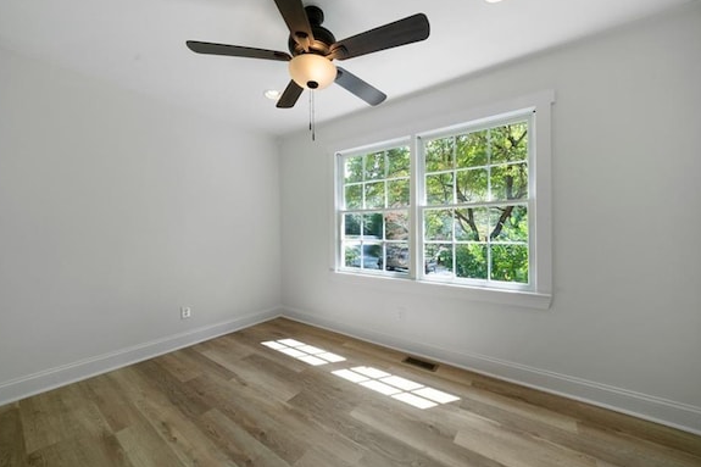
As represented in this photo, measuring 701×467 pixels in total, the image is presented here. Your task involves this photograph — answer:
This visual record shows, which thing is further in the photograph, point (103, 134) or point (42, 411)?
point (103, 134)

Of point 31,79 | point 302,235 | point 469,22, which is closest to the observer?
point 469,22

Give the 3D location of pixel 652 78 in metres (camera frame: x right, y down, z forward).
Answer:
(1.90, -0.97, 1.70)

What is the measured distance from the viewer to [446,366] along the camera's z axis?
7.95ft

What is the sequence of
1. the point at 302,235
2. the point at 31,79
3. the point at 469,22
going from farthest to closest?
the point at 302,235
the point at 31,79
the point at 469,22

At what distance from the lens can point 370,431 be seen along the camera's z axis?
1681 mm

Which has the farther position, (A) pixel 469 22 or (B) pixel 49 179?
(B) pixel 49 179

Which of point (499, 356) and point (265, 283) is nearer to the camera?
point (499, 356)

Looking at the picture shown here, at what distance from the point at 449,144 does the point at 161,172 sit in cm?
284

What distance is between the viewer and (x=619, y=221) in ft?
5.90

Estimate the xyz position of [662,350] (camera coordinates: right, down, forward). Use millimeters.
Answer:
(1946, 729, 1695)

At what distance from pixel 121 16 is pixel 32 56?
42.1 inches

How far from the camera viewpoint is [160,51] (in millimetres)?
1993

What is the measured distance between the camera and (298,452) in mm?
1528

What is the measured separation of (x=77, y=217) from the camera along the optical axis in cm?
225

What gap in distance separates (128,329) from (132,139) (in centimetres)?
176

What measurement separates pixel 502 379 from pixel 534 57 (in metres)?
2.52

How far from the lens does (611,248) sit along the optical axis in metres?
1.83

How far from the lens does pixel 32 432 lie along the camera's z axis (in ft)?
5.57

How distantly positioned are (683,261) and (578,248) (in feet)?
1.62

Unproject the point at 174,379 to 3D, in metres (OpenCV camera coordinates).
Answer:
(-1.44, 1.20, 2.26)

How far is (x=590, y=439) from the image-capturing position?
5.19 feet

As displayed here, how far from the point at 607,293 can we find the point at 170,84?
3.82m
